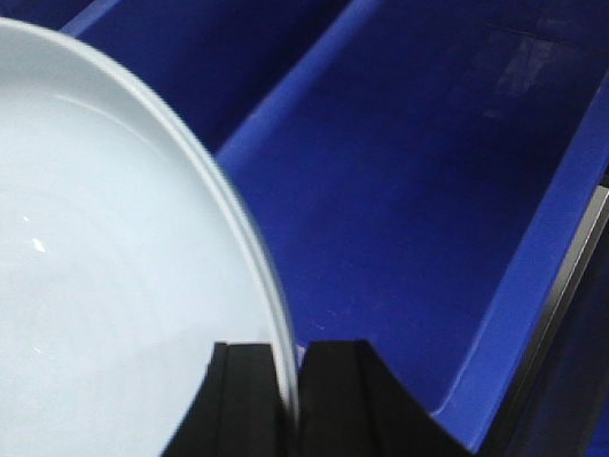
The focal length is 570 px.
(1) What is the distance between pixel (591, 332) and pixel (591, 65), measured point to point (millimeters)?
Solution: 270 mm
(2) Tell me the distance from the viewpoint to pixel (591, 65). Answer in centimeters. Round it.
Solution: 51 cm
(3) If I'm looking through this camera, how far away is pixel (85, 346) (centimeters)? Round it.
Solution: 15 cm
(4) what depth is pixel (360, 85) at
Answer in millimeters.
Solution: 553 mm
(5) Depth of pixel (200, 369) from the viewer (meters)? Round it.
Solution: 0.14 m
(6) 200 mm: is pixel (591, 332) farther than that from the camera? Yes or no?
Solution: yes
